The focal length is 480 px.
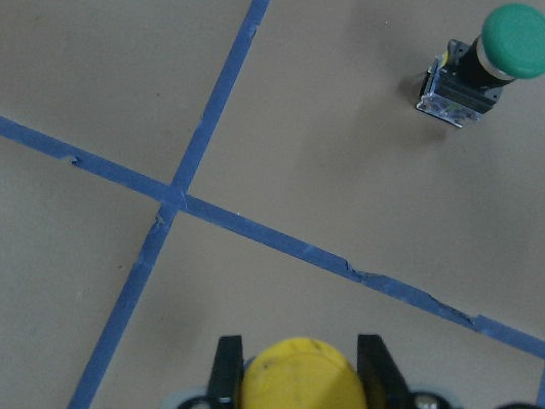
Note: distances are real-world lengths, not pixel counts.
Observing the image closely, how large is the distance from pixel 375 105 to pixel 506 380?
17.6cm

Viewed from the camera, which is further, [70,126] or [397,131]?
[397,131]

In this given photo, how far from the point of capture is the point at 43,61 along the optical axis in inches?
10.55

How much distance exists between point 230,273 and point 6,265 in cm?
11.7

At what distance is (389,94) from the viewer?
0.294m

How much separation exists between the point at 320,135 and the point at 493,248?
0.123 m

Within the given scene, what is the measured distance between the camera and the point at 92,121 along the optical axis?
26.6cm

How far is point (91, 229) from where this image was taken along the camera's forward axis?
0.841 ft

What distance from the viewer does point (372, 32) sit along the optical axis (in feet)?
0.985

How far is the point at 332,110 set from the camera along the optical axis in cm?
28.7

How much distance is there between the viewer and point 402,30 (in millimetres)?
303

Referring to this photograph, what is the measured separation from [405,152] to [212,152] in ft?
0.380

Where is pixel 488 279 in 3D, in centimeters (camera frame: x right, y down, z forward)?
(12.6, 4.4, 28.3)

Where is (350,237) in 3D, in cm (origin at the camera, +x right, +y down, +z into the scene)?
(4.5, 1.9, 27.6)

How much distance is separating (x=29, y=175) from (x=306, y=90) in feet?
0.539

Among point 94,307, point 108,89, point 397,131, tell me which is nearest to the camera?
point 94,307

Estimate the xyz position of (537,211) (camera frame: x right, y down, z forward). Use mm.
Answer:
(162, 4, 295)

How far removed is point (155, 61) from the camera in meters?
0.277

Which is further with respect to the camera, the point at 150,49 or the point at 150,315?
the point at 150,49

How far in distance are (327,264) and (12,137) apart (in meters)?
0.188

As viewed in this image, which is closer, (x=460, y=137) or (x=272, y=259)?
(x=272, y=259)

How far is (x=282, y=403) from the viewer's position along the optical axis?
136 millimetres

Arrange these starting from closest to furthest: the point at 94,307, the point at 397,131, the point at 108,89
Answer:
the point at 94,307, the point at 108,89, the point at 397,131
